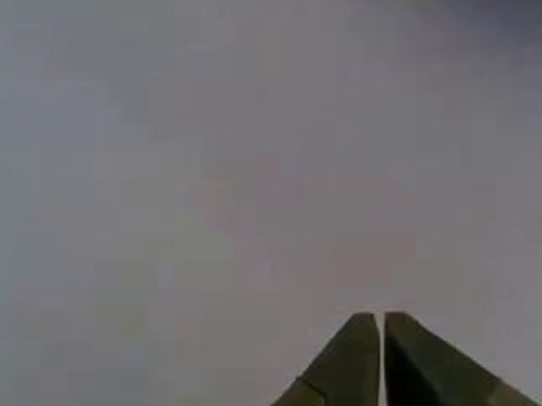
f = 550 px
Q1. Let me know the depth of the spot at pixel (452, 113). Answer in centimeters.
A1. I'd say 20.6 cm.

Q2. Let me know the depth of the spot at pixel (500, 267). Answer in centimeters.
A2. I'd say 18.0 cm.

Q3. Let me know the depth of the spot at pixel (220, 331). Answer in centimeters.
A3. I'd say 15.3 cm.

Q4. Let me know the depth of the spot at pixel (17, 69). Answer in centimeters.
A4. I'd say 17.7 cm.

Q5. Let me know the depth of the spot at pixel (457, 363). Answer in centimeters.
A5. I'd say 7.7 cm.

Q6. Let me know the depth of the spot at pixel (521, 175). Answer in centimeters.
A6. I'd say 20.0 cm.

